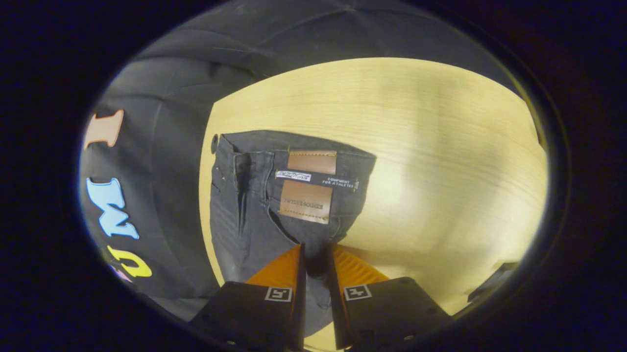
Question: What's the distance to the surface at x=399, y=93 from the camera position? Measure in centimeters. Reply in plain English.
Answer: The depth is 11.1 centimetres.

Question: Roughly how far is the surface at x=435, y=139 from the surface at x=377, y=175 in the actual scene? Measure in centimeters. Reply in plain English.
Answer: approx 6.5 centimetres

Question: Report the depth value at the surface at x=399, y=256. Measure in centimeters. Reply in plain English.
Answer: The depth is 11.6 centimetres.

